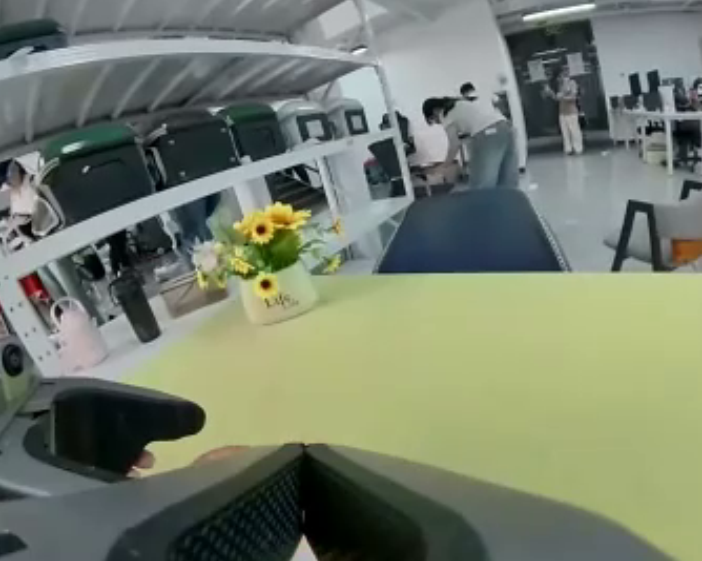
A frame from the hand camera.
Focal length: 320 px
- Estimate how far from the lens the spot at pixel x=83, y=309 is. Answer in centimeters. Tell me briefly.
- The spot at pixel x=83, y=309 sits about 71.0 cm away.
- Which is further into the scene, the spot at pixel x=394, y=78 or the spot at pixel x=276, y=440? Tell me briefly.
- The farther one is the spot at pixel x=394, y=78.
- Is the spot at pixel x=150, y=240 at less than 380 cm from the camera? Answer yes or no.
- No
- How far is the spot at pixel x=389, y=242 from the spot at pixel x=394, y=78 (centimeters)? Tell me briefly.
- Roughly 549.9 cm.
